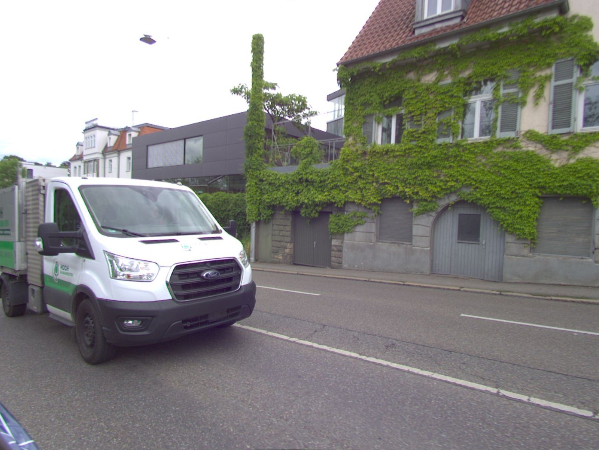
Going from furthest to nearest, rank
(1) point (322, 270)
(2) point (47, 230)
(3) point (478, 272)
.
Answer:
(1) point (322, 270) → (3) point (478, 272) → (2) point (47, 230)

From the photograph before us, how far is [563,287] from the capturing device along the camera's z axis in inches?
348

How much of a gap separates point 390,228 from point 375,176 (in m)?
1.72

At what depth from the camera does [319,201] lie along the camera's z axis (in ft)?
44.5

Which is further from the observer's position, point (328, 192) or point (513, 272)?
point (328, 192)

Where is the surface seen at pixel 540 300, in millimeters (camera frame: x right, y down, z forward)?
(4969, 1519, 7825)

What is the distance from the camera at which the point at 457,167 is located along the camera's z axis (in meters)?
10.7

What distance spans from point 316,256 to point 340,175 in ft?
10.6

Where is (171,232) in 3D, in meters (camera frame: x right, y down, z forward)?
(-1.97, 0.11, 5.71)

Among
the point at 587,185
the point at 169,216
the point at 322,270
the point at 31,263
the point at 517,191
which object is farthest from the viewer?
the point at 322,270

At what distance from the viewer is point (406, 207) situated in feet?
39.1

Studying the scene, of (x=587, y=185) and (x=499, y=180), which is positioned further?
(x=499, y=180)

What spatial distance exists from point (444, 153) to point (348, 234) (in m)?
4.07

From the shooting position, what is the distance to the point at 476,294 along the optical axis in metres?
8.69

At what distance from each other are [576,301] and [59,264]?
30.7 feet

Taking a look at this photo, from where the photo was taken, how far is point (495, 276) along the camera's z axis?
10321 millimetres

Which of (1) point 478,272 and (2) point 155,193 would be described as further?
(1) point 478,272

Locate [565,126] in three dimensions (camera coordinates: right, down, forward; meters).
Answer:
(6.42, -2.32, 9.15)

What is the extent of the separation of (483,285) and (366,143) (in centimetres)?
572

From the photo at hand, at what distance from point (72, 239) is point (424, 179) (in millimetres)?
9490

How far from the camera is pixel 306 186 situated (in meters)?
14.2

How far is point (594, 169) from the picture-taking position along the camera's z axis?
8.75m

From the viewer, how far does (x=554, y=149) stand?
30.6 feet
